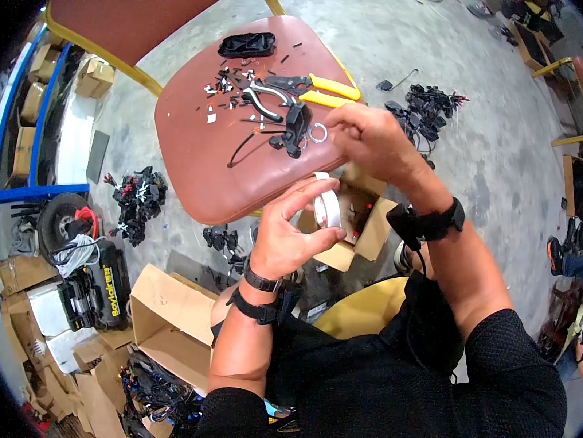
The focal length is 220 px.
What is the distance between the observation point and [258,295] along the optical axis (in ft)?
0.910

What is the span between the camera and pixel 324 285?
809 millimetres

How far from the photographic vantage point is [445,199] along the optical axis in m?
0.223

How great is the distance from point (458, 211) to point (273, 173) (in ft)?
0.900

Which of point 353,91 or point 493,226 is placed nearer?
point 353,91

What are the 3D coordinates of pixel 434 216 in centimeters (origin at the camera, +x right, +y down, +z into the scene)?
(17.5, -0.4, 23.5)

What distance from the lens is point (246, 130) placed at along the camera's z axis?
0.350 m

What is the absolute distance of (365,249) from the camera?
2.153 ft

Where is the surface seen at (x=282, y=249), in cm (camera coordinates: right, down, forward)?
(-1.0, 3.5, 25.2)

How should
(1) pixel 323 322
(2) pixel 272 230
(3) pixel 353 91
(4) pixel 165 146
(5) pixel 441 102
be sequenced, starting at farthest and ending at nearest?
(5) pixel 441 102
(1) pixel 323 322
(4) pixel 165 146
(3) pixel 353 91
(2) pixel 272 230

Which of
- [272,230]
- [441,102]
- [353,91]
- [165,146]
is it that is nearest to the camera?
[272,230]

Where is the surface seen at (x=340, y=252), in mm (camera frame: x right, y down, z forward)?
(151, 103, 672)

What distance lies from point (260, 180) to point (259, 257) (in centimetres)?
14.0

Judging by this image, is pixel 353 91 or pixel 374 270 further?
pixel 374 270

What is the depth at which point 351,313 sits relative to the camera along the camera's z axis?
539mm

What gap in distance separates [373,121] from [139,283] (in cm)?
89.0

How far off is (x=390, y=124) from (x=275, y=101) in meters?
0.210

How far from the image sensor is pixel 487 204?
64.0 centimetres

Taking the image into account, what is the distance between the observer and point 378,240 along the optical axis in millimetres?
626

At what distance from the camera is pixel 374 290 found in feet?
1.805

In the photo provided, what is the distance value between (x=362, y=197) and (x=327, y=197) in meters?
0.513

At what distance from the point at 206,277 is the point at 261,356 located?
70.1 centimetres
